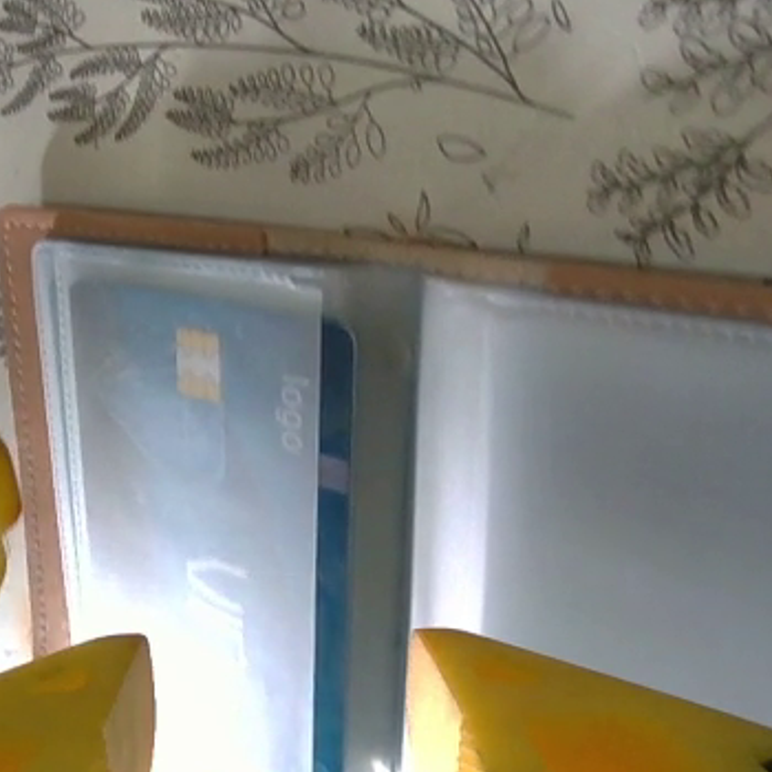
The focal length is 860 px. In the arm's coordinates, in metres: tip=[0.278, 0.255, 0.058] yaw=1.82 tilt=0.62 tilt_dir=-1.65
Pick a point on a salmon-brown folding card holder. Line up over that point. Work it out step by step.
Salmon-brown folding card holder: at (305, 444)
Where the gripper would land: (417, 544)
Gap right in the image ≈ -0.018 m
Gap up in the image ≈ 0.012 m
Image right, in the arm's axes = (cos(yaw), sin(yaw)) = (cos(1.82), sin(1.82)) = (-0.247, 0.969)
Image up, in the arm's axes = (-sin(yaw), cos(yaw)) = (-0.969, -0.247)
Move = gap right × image right + gap up × image up = -0.018 × (-0.247, 0.969) + 0.012 × (-0.969, -0.247) = (-0.007, -0.020) m
New position = tip + move = (0.278, 0.255) + (-0.007, -0.020) = (0.271, 0.235) m
Length of the move = √((-0.007)² + (-0.020)²) = 0.021 m
Lined up already (within 0.02 m)? 0.021 ≥ 0.02, so no
